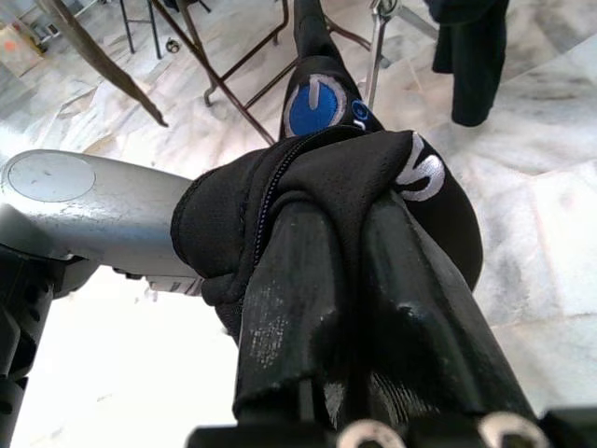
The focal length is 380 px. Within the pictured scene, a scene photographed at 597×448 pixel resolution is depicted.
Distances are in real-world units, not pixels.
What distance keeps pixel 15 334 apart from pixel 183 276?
0.11m

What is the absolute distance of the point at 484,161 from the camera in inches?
33.30

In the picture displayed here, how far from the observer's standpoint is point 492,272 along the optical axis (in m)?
0.73

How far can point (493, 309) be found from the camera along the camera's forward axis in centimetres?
70.0

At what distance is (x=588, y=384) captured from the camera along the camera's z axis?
578mm

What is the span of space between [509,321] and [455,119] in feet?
1.44

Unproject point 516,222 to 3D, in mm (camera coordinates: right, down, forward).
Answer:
(442, 9, 759)

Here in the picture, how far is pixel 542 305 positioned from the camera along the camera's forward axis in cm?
66.5

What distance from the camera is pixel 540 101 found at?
0.85 meters

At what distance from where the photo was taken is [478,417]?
0.202 feet

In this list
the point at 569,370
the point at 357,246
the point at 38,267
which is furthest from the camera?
the point at 569,370

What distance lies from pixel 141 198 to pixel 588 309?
72.2cm

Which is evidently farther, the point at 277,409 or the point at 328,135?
the point at 328,135

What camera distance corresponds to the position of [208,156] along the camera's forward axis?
1.19 m

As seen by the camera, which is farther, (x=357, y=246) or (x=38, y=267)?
(x=38, y=267)

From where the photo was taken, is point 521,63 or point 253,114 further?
point 253,114

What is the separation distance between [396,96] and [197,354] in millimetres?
830

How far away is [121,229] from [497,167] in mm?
811

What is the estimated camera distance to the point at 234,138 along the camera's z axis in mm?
1173

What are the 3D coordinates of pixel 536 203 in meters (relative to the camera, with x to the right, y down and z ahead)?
(0.486, -0.029, 0.761)

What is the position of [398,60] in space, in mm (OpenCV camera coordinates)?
(282, -447, 1056)

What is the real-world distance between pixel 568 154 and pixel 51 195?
3.011ft

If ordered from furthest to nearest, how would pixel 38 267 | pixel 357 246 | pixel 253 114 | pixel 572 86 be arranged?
pixel 253 114 > pixel 572 86 > pixel 38 267 > pixel 357 246
